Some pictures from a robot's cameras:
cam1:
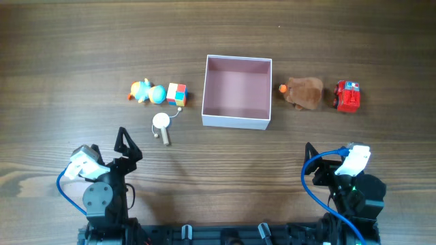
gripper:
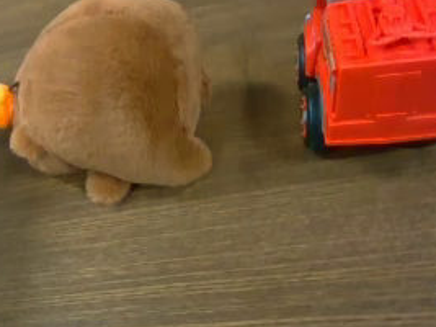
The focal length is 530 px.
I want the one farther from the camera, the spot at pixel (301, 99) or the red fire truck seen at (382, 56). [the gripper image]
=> The spot at pixel (301, 99)
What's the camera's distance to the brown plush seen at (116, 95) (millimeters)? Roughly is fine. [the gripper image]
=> 234 mm
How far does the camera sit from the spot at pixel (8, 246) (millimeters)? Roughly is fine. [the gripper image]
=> 263 mm
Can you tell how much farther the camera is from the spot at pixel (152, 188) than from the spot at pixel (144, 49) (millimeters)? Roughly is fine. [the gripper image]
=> 43 mm
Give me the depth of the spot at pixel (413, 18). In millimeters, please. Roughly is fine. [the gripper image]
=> 238 mm
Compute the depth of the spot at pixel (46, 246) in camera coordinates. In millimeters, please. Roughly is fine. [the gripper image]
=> 261 mm
